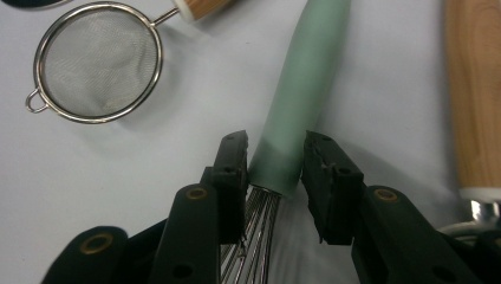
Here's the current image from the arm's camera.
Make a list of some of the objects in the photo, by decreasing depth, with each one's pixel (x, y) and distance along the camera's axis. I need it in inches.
metal mesh strainer: [98, 62], 6.8 in
wooden handled utensil: [473, 27], 4.4 in

